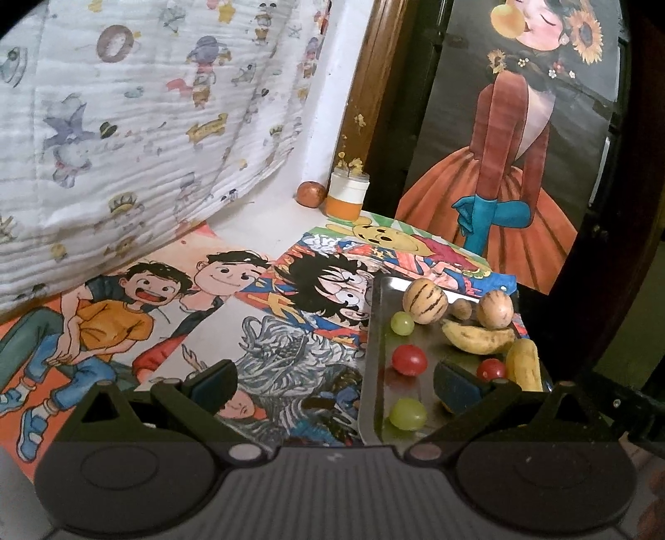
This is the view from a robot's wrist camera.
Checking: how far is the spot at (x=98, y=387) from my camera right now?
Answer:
about 72 millimetres
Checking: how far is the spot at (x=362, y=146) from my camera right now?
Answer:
about 665 millimetres
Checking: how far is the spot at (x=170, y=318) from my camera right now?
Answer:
about 250 millimetres
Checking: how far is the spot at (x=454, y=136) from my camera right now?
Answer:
about 774 millimetres
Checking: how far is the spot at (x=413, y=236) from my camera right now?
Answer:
about 664 millimetres
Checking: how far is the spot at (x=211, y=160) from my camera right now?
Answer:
about 338 millimetres
